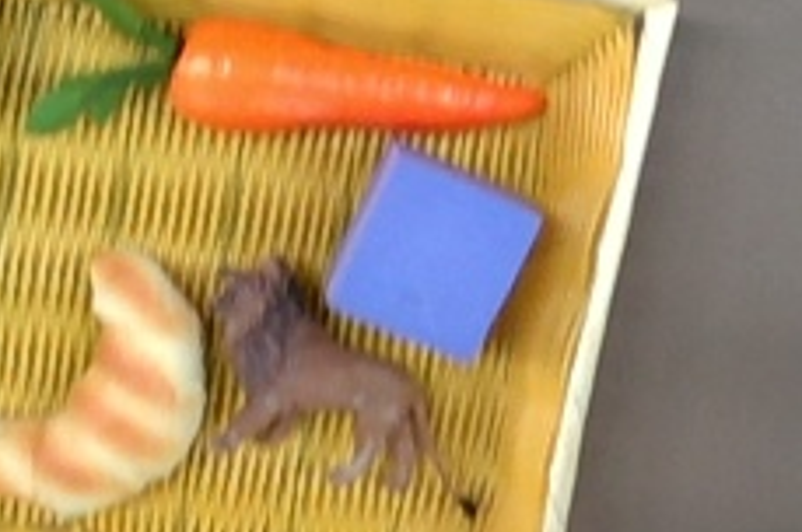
1. Turn this photo 90° to the right: does the purple block @ [439, 239] end up below or above the carrot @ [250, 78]?
Below.
2. Reading the picture upward from its lower edge, which comes last, the carrot or the purple block @ [439, 239]?
The carrot.
3. A box must be placed so both the purple block @ [439, 239] and the carrot are to its left in the image. Which one should it sit just beside, the purple block @ [439, 239] or the carrot?
The purple block.
